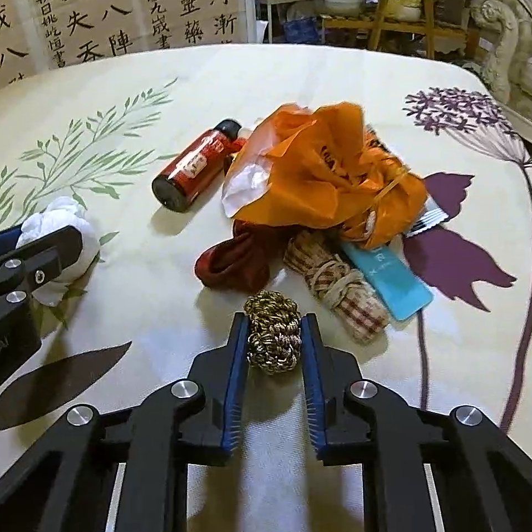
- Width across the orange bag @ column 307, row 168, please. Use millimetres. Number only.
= 47
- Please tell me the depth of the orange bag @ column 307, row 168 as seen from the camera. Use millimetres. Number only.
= 121
